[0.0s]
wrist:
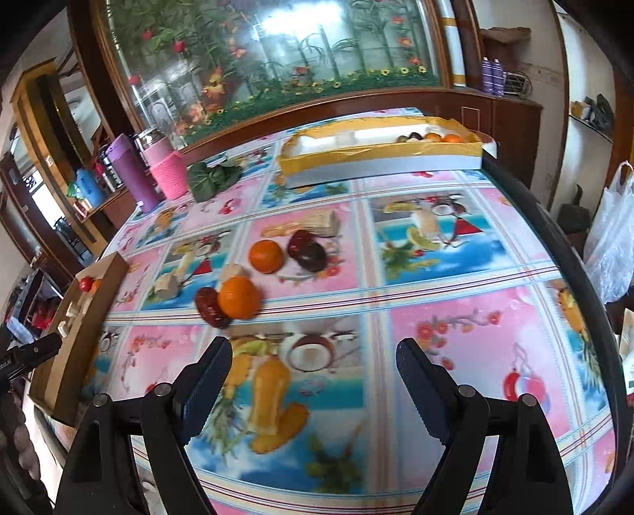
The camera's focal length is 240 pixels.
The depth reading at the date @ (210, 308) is twenty centimetres.
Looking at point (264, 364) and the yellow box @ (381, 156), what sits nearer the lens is point (264, 364).
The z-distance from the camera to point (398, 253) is twenty-one centimetres.
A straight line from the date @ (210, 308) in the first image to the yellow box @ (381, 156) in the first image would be twenty-six centimetres long.
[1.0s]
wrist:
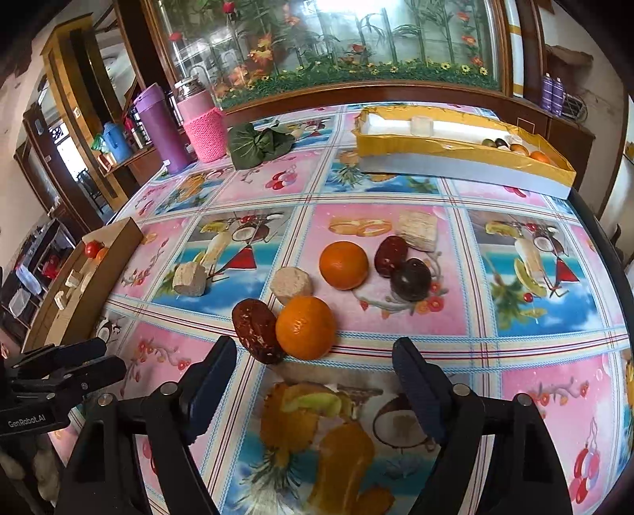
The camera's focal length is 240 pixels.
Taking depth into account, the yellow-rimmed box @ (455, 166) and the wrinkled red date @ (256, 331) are twenty-five centimetres apart.
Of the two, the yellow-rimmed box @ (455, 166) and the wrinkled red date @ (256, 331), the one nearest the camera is the wrinkled red date.
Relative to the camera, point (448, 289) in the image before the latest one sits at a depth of seventeen centimetres.
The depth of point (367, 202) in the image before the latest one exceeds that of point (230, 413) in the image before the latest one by twelve centimetres.
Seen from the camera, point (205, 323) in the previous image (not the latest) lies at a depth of twenty-one centimetres.
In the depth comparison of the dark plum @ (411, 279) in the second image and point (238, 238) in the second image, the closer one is the dark plum @ (411, 279) in the second image.
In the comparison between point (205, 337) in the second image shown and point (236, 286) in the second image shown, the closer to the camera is point (205, 337) in the second image shown.
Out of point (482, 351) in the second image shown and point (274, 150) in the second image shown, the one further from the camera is point (274, 150) in the second image shown.
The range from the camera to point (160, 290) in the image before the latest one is twenty-three centimetres.
